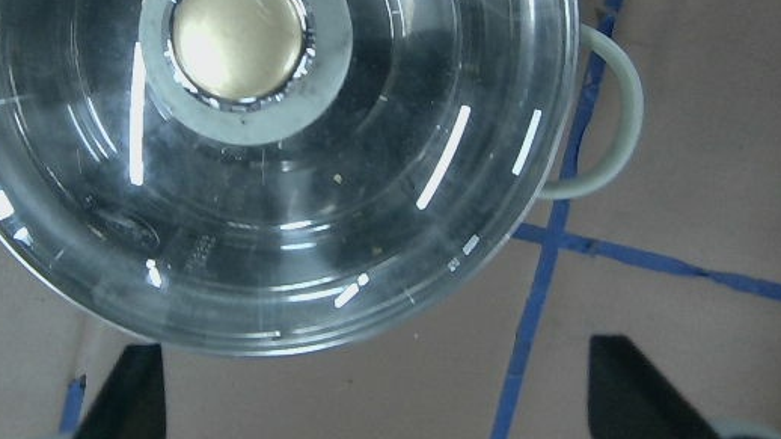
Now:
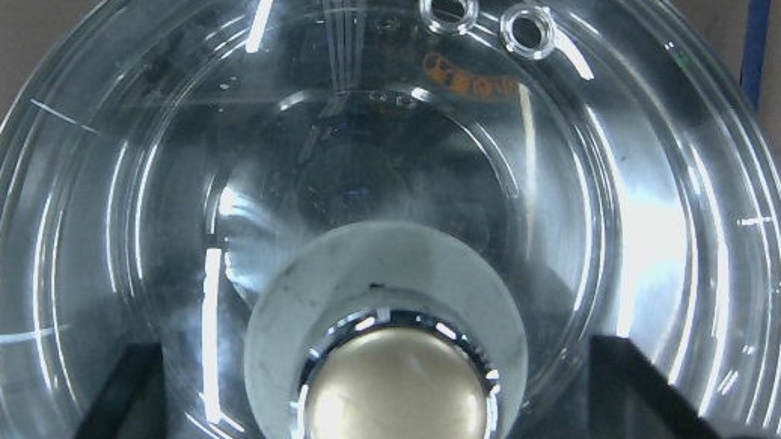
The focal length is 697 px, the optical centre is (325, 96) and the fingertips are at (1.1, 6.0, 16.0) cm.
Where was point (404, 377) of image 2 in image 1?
[246, 3]
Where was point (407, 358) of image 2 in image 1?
out of view
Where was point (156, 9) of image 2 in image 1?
out of view
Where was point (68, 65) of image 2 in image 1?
out of view
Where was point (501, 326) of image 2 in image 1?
[334, 21]
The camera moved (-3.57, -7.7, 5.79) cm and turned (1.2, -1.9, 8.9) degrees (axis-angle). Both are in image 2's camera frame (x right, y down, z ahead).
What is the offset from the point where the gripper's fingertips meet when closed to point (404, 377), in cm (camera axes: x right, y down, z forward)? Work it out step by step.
In image 1: (246, 3)
Lens distortion: small
Corrected for the turn = (246, 3) rotated by (-1.2, 1.9, -8.9) degrees = (257, 30)
Parallax in y = 30 - 377 = -347 px
Pixels from centre = 30 - 96 = -66 px
Depth = (focal length * move down - pixels from centre * move ahead) / parallax = (697 * (-7.7) - (-66) * 5.79) / (-347) = (-5366.9 - (-382.14)) / (-347) = -4984.76 / (-347) = 14.4 cm
Right of the camera = (x - centre x) * depth / focal length = (404 - 325) * 14.4 / 697 = 1.6 cm
Down from the camera = (y - centre y) * depth / focal length = (377 - 96) * 14.4 / 697 = 5.8 cm
Offset = (right, down, depth) - fingertips = (1.6, 5.8, 14.4) - (1.1, 6.0, 16.0) = (0.5, -0.2, -1.6) cm
Between the fingers? yes
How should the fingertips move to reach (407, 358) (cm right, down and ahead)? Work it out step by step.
In image 1: out of view, so can't triangulate
Estimated depth ~ 14.4 cm
Right of the camera = (x - centre x) * depth / focal length = (407 - 325) * 14.4 / 697 = 1.7 cm
Down from the camera = (y - centre y) * depth / focal length = (358 - 96) * 14.4 / 697 = 5.4 cm
Offset = (right, down, depth) - fingertips = (1.7, 5.4, 14.4) - (1.1, 6.0, 16.0) = (0.6, -0.6, -1.6) cm
Between the fingers? yes
